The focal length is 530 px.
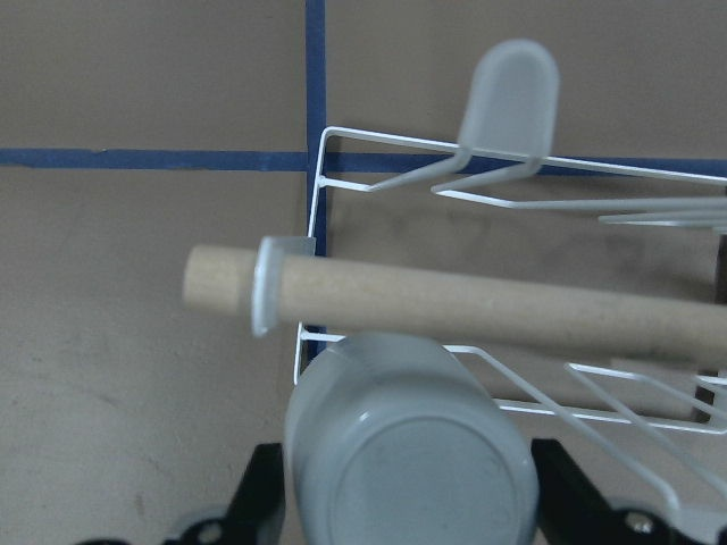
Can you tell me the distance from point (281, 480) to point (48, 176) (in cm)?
21.2

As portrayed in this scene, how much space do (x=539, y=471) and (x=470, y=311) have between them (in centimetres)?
6.1

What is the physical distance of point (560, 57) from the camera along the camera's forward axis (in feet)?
0.892

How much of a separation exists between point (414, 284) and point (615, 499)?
251mm

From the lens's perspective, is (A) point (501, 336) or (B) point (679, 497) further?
(B) point (679, 497)

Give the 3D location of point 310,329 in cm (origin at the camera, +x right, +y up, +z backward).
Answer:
(-2.8, -2.9, -27.2)

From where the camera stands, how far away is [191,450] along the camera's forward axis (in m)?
0.276

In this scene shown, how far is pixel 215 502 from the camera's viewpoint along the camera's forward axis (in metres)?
0.278

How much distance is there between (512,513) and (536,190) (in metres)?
0.190

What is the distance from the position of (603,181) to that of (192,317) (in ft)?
0.738

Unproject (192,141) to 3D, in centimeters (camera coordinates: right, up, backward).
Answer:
(-8.8, 6.7, -26.9)

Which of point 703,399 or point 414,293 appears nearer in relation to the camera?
point 414,293

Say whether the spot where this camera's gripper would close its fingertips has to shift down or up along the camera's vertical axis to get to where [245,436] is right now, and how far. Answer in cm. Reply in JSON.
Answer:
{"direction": "down", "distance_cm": 2.8}

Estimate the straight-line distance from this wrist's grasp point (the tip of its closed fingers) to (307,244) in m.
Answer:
0.137

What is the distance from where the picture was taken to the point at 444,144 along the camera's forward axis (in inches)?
10.62

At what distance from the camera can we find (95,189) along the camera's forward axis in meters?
0.268

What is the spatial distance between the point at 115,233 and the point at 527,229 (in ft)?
0.697

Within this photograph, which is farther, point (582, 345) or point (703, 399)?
point (703, 399)

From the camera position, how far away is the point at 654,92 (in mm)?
274

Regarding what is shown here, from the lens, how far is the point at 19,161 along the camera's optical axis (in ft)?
0.874

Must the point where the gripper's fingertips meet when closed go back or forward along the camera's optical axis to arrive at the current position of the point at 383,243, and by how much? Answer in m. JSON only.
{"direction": "forward", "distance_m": 0.113}

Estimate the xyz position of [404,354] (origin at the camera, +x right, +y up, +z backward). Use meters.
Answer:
(0.012, -0.024, -0.156)

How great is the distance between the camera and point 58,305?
270 mm

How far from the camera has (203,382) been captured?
274mm

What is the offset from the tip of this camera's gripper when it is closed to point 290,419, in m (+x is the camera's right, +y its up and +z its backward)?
(-0.037, 0.009, -0.013)
